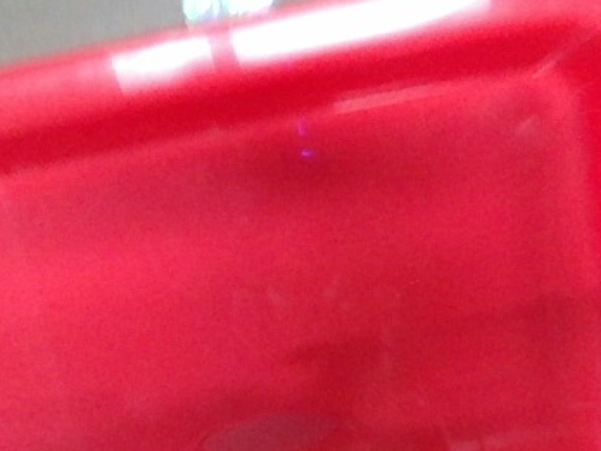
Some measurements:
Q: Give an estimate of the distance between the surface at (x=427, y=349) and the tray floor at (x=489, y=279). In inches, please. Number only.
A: 1.1
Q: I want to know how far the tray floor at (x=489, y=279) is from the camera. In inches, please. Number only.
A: 7.7
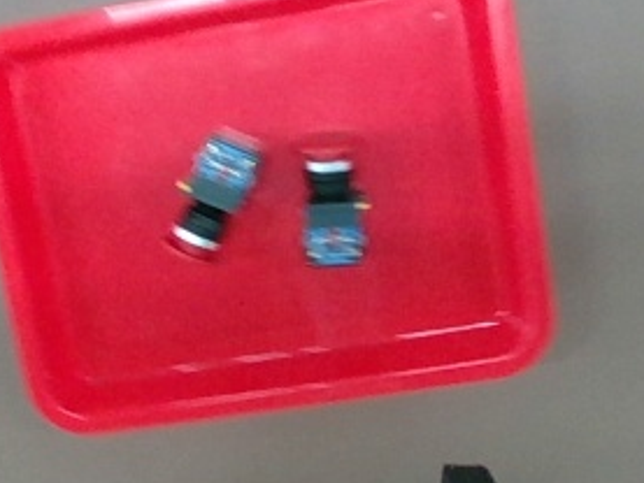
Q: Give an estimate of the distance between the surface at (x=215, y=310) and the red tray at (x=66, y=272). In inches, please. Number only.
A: 3.9
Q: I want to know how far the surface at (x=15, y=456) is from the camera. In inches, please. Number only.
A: 24.2
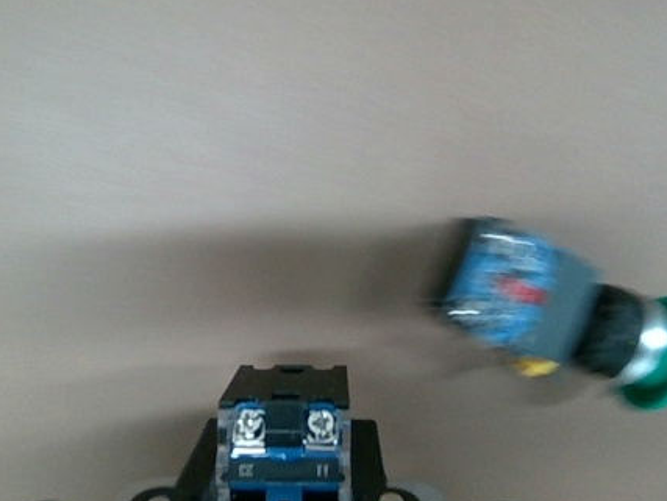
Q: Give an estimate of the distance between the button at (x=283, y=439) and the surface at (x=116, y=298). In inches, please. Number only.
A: 3.6
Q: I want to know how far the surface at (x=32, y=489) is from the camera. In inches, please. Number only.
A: 7.4
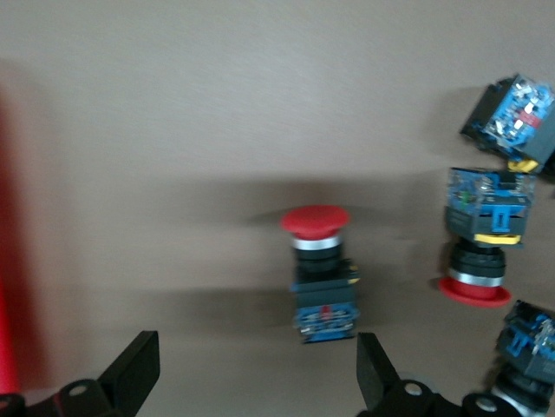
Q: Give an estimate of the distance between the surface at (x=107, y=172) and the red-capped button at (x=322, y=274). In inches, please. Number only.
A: 5.8
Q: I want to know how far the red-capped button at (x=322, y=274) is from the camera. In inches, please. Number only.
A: 7.7
